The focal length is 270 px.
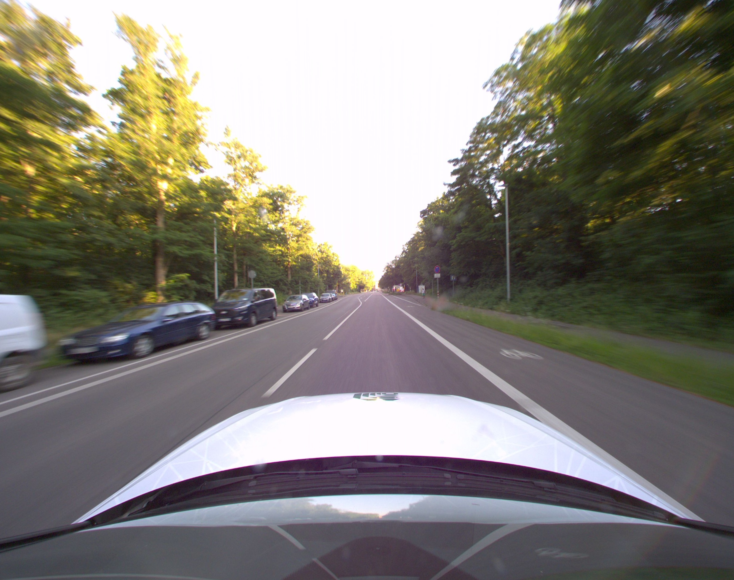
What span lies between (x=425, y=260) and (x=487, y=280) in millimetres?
11709

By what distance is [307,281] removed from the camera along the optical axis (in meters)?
56.4

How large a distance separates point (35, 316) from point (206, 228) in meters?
14.9

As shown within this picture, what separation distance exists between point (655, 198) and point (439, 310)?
12.5 metres

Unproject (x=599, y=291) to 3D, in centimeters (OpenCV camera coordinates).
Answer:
(1007, 14, 1217)

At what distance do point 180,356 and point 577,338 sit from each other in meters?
10.6

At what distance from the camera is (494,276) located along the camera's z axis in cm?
2610

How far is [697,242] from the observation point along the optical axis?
8380 mm

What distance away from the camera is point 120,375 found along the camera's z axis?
572 centimetres

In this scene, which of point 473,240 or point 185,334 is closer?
point 185,334

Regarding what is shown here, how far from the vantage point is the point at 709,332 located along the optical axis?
8089mm

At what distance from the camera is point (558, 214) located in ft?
56.9

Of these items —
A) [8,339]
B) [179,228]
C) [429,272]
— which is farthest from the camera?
[429,272]

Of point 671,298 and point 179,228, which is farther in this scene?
point 179,228

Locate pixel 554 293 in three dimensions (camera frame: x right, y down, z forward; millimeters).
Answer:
(9796, 271, 14777)

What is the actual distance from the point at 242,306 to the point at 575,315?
1519 cm

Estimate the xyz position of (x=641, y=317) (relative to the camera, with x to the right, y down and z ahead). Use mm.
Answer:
(9731, 1032, 9933)

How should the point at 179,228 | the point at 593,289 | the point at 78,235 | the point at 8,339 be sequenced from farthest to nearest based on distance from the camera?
the point at 179,228 → the point at 78,235 → the point at 593,289 → the point at 8,339

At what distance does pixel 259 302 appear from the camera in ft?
48.0

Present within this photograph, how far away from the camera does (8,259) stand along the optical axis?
10.8m

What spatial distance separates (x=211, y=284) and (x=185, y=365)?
20285 millimetres

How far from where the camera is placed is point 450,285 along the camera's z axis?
3693 cm

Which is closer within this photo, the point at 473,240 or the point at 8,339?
the point at 8,339
